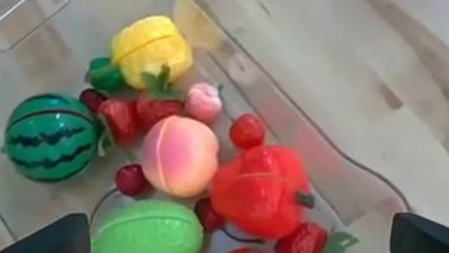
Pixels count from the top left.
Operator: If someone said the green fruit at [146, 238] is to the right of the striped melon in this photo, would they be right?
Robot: Yes
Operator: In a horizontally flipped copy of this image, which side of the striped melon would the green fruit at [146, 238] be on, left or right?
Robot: Left
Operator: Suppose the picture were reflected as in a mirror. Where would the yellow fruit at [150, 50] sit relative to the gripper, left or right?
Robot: Right
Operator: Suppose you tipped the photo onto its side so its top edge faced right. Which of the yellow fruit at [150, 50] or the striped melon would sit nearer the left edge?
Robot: The striped melon
